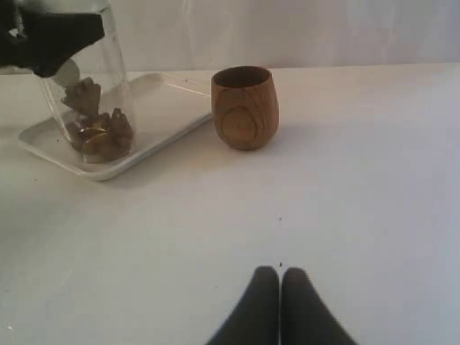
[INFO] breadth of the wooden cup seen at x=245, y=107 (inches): 2.8
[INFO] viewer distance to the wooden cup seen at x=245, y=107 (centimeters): 44.2
